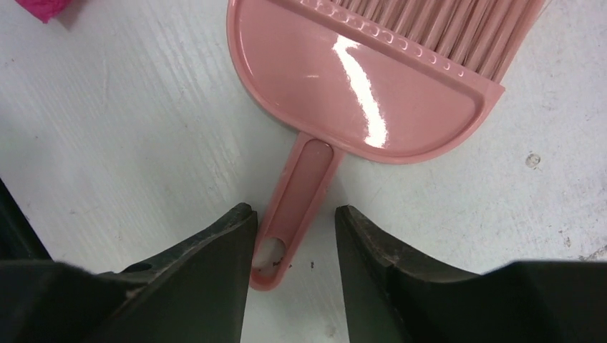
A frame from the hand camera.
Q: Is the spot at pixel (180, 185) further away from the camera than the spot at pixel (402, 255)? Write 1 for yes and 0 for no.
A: 1
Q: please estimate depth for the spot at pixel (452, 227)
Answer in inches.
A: 6.0
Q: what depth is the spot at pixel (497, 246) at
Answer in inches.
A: 6.1
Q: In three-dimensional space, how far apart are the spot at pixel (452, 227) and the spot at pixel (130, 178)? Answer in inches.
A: 6.2
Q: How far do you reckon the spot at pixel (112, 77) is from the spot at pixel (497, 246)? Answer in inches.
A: 7.9
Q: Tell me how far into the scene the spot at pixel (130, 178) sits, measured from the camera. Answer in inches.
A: 5.9
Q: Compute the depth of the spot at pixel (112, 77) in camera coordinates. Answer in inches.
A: 5.5
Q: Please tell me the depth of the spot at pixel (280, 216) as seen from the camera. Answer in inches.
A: 6.0
